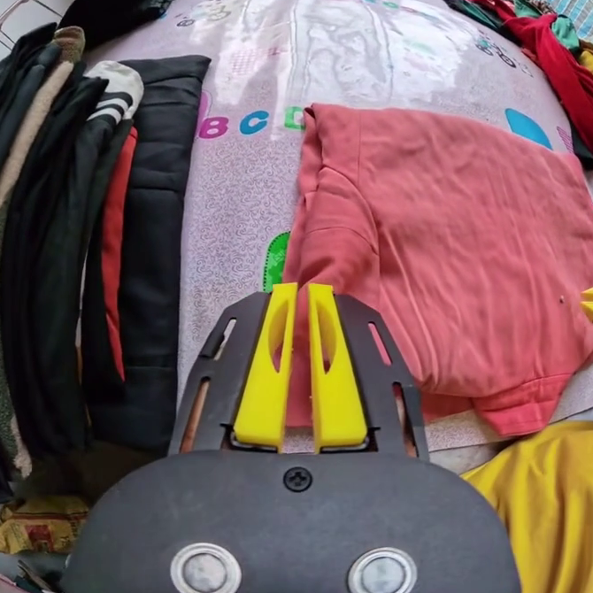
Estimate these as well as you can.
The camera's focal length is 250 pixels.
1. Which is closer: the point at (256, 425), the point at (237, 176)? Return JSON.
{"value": "point at (256, 425)"}
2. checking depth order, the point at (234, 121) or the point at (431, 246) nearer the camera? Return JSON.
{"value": "point at (431, 246)"}
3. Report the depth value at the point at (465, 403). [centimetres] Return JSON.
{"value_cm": 25.4}
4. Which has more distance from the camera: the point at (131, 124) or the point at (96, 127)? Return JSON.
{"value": "point at (131, 124)"}
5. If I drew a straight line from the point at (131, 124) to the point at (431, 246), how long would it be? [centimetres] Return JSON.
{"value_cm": 37.6}
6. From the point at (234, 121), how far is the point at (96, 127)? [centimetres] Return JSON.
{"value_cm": 19.3}
